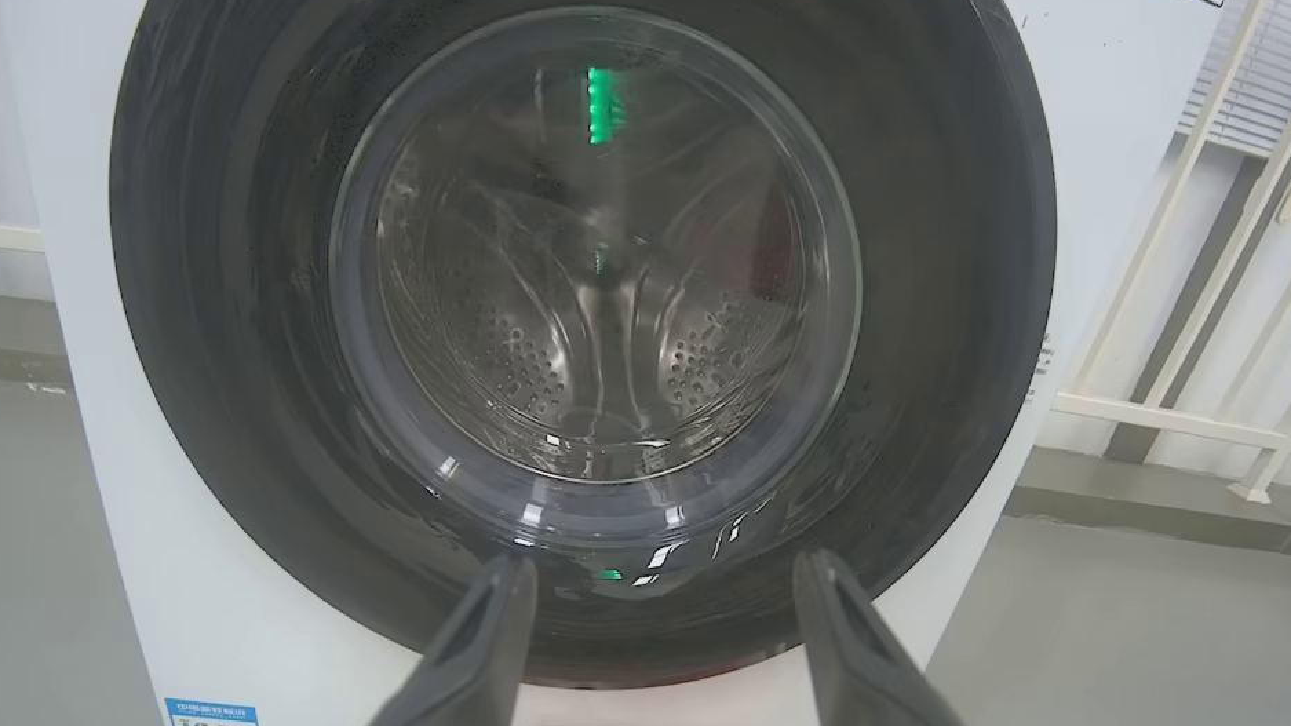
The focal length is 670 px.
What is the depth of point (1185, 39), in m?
0.338
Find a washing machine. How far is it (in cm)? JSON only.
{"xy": [586, 274], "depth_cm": 42.0}
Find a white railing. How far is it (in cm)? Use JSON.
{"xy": [1284, 440], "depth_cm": 130.8}
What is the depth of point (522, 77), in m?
0.343
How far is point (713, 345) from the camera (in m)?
0.434
